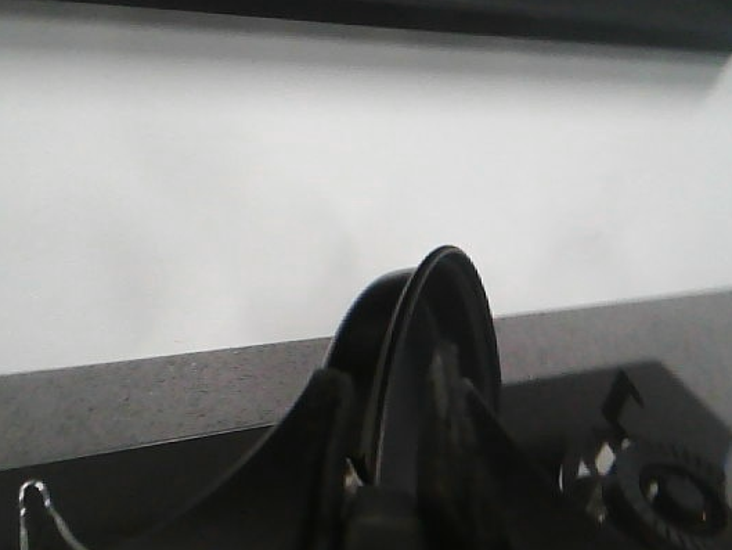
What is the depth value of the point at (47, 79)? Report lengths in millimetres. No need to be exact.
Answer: Estimated at 436mm.
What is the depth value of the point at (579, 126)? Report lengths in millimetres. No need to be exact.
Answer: Estimated at 632mm.
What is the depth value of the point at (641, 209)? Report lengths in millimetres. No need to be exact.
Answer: Estimated at 737mm.
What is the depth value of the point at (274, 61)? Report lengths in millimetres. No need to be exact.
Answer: Estimated at 484mm.
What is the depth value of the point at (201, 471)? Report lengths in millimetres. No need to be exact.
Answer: Estimated at 504mm.
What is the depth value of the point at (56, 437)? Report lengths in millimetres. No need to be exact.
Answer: Estimated at 509mm.
